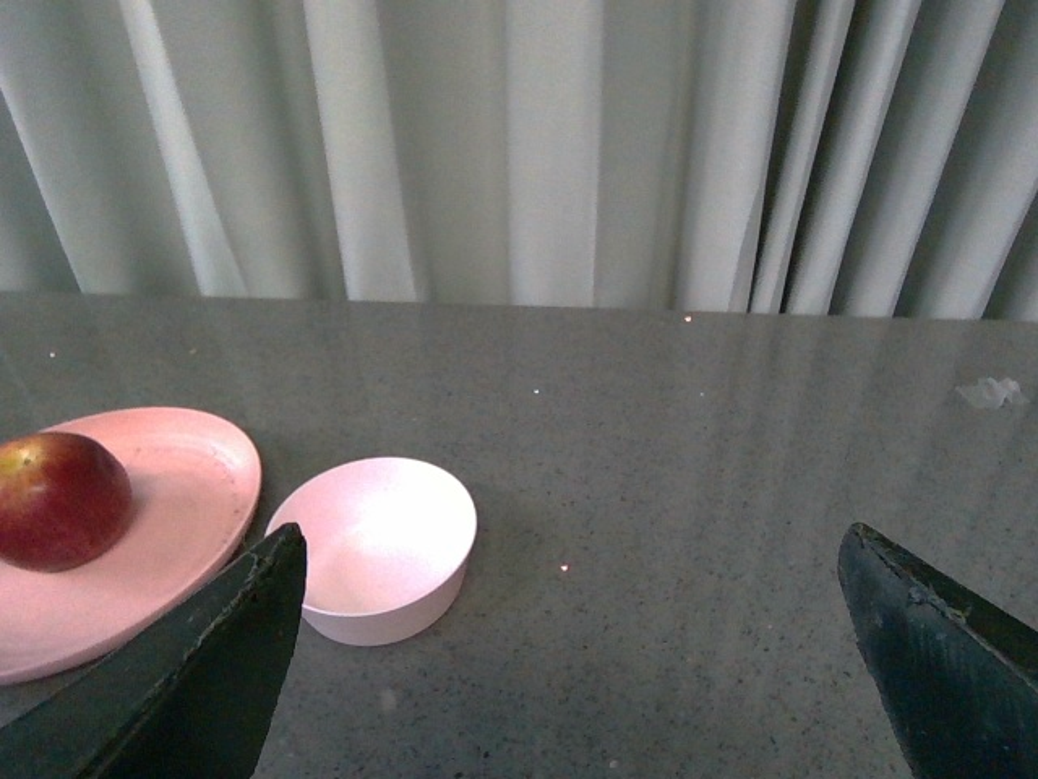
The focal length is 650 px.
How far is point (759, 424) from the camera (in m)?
0.529
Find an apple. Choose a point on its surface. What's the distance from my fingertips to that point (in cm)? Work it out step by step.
Where the fingertips would meet: pixel (570, 542), depth ~ 10.0 cm
Apple: pixel (67, 495), depth ~ 37.6 cm
Forward = object depth - fingertip depth = 37.6 - 10.0 = 27.6 cm
Right of the fingertips ~ -27.4 cm
Down from the fingertips ~ 3.5 cm
Total distance = sqrt(forward**2 + right**2 + down**2) = sqrt(27.6**2 + (-27.4)**2 + 3.5**2) = 39.0 cm
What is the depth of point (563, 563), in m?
0.404
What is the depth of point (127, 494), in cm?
41.8
